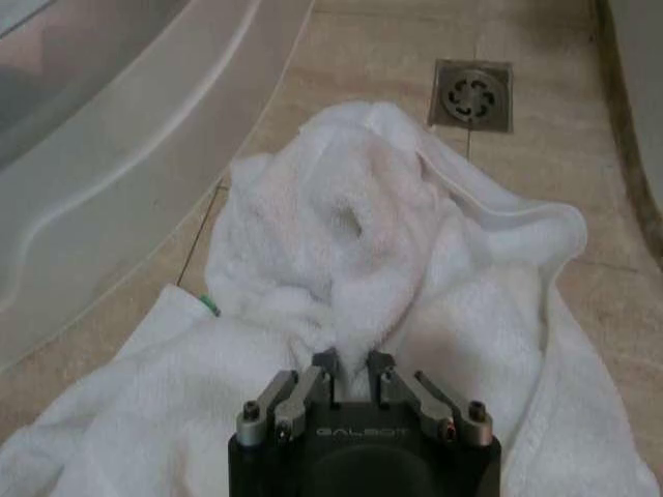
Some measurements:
From point (x=74, y=370) to the towel at (x=342, y=227) it is 26.3 cm.
distance from point (x=526, y=172) to point (x=592, y=230) is roughly 6.7 cm
In the real scene, point (x=439, y=152) and point (x=38, y=377) are separated by 38.8 cm, point to point.
The distance from point (x=107, y=472) to point (x=307, y=153) is 18.9 cm.
From the lens, the towel at (x=342, y=227) is about 21.4 cm away.
Point (x=38, y=377) is at a depth of 29.0 cm.
Between point (x=74, y=370) and point (x=307, y=153), the one closer to the camera is point (x=307, y=153).
From the viewpoint of this photo, point (x=107, y=472) is 19.2 cm away.
